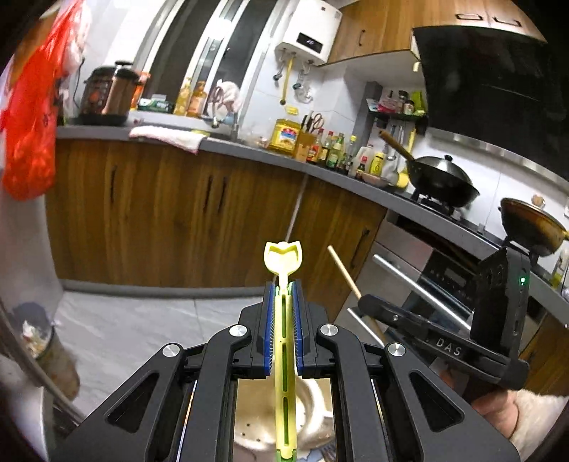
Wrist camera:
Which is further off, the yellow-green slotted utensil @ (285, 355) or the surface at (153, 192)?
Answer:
surface at (153, 192)
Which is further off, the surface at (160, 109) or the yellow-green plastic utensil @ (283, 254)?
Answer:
surface at (160, 109)
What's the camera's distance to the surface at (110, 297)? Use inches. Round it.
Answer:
32
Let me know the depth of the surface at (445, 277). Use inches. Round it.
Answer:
18
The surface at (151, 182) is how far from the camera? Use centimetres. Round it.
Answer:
71
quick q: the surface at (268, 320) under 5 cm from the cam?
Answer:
no
